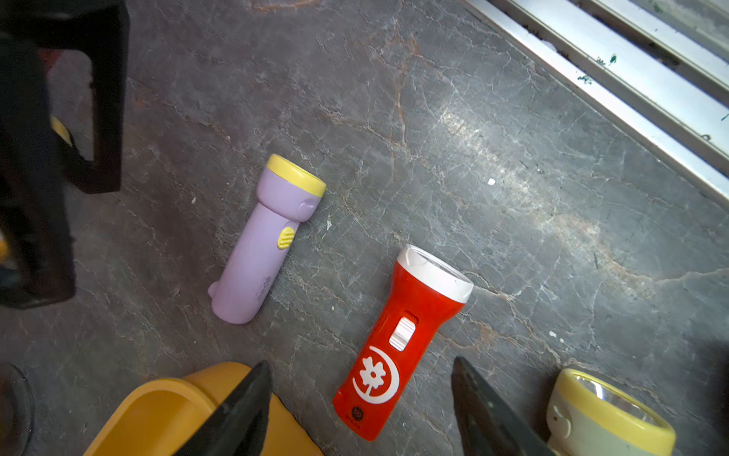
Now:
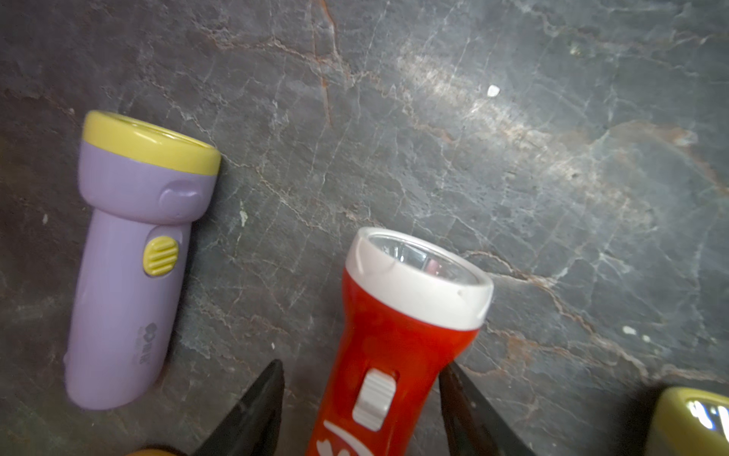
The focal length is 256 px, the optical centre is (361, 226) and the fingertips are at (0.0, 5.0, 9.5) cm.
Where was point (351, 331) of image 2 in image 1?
[395, 295]
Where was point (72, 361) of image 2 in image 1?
[221, 289]
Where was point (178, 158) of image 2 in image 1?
[310, 186]
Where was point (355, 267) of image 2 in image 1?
[404, 261]
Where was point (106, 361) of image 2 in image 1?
[242, 293]
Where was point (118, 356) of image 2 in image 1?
[249, 291]
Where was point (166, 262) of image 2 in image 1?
[287, 242]
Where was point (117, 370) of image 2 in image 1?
[246, 300]
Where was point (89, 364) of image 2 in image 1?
[232, 294]
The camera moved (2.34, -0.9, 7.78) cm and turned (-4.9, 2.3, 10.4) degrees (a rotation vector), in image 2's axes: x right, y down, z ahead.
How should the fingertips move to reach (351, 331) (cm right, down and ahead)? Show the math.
Match in image 1: (395, 295)
Lens distortion: small
Without the rotation = (395, 295) rotated by (4.9, -2.3, -10.4) degrees = (394, 266)
Shift in y = 266 - 331 = -65 px
Pixels from centre = 266 - 226 = 40 px
Depth = (focal length * move down - pixels from centre * move ahead) / shift = (256 * (-0.9) - 40 * 7.78) / (-65) = (-230.4 - 311.2) / (-65) = -541.6 / (-65) = 8.3 cm
Right of the camera: about -0.4 cm
Down from the camera: about 3.2 cm
From the fingertips = (right, down, depth) - fingertips = (-0.4, 3.2, 8.3) - (0.0, 5.0, 9.5) = (-0.4, -1.8, -1.2) cm
Between the fingers? no
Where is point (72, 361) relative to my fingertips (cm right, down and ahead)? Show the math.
Match in image 1: (221, 289)
Lens distortion: small
Without the rotation = (221, 289) rotated by (4.9, -2.3, -10.4) degrees = (222, 292)
Shift in x = 222 - 72 = 150 px
Pixels from centre = 222 - 361 = -139 px
Depth = (focal length * move right - pixels from centre * move ahead) / shift = (256 * 2.34 - (-139) * 7.78) / 150 = (599.04 - (-1081.42)) / 150 = 1680.46 / 150 = 11.2 cm
Right of the camera: about -12.7 cm
Down from the camera: about 5.6 cm
From the fingertips = (right, down, depth) - fingertips = (-12.7, 5.6, 11.2) - (0.0, 5.0, 9.5) = (-12.7, 0.6, 1.7) cm
Between the fingers? no
